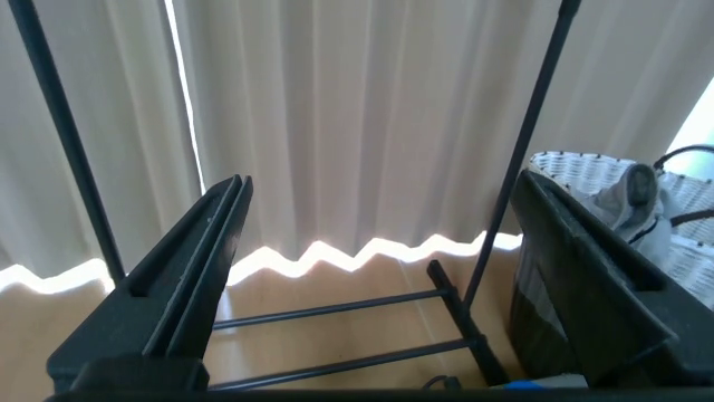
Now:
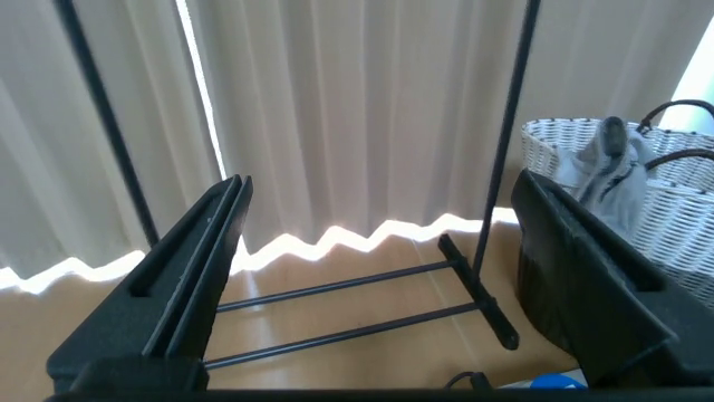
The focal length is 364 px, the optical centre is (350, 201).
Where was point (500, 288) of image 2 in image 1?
[491, 325]
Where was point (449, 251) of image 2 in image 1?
[439, 280]
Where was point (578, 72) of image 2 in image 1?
[586, 101]
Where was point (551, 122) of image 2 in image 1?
[560, 155]
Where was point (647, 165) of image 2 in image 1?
[673, 220]
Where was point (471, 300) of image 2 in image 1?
[460, 337]
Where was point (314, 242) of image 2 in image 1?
[295, 258]
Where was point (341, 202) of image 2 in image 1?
[329, 219]
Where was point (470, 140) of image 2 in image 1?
[469, 163]
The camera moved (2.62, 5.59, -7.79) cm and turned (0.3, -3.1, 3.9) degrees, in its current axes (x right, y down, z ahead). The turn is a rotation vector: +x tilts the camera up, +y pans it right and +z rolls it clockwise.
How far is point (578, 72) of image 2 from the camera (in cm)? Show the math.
Match in image 1: (586, 101)
Lens distortion: small
Without the rotation = (586, 101) rotated by (-0.3, 3.1, -3.9) degrees = (607, 82)
Disparity in x = 607 - 578 = 29 px
Pixels from centre = 607 - 350 = 257 px
Depth = (focal length · move right - pixels from centre · move ahead) / disparity = (364 · 2.62 - 257 · (-7.79)) / 29 = (953.68 - (-2002.03)) / 29 = 2955.71 / 29 = 101.9 cm
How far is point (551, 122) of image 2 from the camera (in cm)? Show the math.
Match in image 1: (560, 155)
Lens distortion: small
Without the rotation = (560, 155) rotated by (-0.3, 3.1, -3.9) degrees = (583, 140)
Disparity in x = 583 - 551 = 32 px
Pixels from centre = 583 - 350 = 233 px
Depth = (focal length · move right - pixels from centre · move ahead) / disparity = (364 · 2.62 - 233 · (-7.79)) / 32 = (953.68 - (-1815.07)) / 32 = 2768.75 / 32 = 86.5 cm
